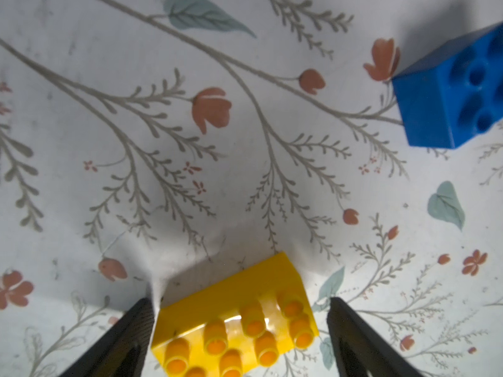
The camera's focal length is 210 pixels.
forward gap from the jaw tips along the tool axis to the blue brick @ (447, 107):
2.0 centimeters.
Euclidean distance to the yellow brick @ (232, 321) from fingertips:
1.3 centimeters.
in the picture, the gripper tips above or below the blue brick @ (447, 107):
Below.
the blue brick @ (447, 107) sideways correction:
Right: 7.7 centimeters.
